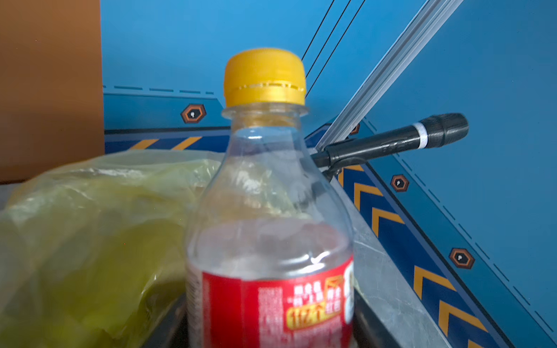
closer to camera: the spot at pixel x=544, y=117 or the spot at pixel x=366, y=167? the spot at pixel x=544, y=117
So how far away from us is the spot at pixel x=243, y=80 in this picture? 0.078 m
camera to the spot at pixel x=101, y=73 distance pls 0.291 m
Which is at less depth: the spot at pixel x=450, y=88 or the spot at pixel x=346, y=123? the spot at pixel x=450, y=88
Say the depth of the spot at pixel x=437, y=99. 0.551 m
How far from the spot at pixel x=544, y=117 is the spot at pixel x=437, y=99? 0.172 m
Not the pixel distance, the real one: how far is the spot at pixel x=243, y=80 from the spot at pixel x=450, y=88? 0.615 m
